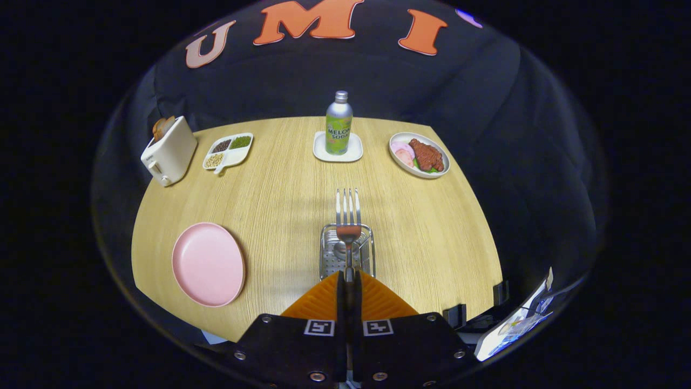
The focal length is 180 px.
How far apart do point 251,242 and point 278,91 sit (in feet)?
2.048

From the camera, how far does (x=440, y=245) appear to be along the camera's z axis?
0.344m

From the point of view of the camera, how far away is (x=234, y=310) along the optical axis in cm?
22.3

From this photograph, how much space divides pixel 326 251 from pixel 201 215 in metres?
0.333

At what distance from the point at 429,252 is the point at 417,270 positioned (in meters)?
0.054

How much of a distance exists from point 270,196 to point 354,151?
10.42 inches

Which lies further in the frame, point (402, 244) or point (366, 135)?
point (366, 135)

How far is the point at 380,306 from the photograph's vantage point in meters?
0.084

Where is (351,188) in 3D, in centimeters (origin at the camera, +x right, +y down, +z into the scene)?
(0.3, -3.4, 40.6)

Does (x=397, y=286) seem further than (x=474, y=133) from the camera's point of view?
No

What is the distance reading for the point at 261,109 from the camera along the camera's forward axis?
0.585m

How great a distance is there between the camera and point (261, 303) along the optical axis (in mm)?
246

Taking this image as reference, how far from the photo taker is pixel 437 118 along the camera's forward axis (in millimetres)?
636

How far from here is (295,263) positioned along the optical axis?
0.303 metres

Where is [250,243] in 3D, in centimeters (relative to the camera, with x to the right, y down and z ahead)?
(-20.3, 9.9, 31.1)

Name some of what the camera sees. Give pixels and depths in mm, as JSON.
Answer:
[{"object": "white square coaster", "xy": [324, 153], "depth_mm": 462}]

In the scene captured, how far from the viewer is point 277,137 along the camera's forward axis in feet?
1.628
